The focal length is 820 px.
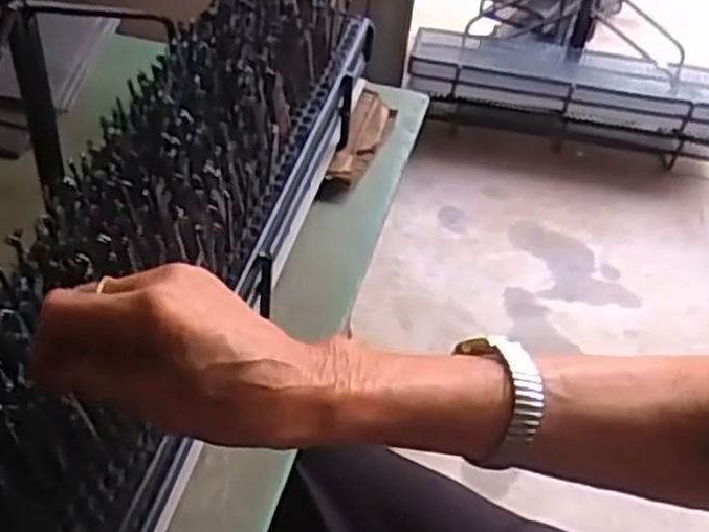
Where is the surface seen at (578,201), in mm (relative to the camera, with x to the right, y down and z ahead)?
(425, -123, 1624)

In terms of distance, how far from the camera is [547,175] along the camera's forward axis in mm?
1667

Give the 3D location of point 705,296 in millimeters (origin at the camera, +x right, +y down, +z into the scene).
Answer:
(618, 56, 1525)

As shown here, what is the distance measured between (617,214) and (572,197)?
8.8cm

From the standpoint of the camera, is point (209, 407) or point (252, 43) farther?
point (252, 43)

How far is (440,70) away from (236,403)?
141.6 cm

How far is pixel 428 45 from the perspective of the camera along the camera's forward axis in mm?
1714

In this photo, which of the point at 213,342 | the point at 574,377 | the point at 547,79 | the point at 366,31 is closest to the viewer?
the point at 213,342

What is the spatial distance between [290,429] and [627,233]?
4.391ft

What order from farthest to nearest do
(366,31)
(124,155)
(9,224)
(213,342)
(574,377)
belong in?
1. (366,31)
2. (9,224)
3. (124,155)
4. (574,377)
5. (213,342)

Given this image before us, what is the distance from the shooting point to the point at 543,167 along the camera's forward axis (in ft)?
5.482

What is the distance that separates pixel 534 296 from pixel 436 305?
17.2cm

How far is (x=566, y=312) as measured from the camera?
57.13 inches

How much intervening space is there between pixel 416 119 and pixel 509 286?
0.764m

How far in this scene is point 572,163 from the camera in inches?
65.41

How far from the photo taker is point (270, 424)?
13.68 inches

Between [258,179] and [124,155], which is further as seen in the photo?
[258,179]

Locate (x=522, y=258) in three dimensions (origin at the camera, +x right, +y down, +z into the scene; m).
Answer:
(0.301, -0.014, 1.531)

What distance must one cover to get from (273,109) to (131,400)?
0.309 metres

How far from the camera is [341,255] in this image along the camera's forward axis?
660mm

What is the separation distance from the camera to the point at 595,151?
5.440 feet

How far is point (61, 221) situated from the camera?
0.472 m

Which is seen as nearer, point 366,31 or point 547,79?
point 366,31
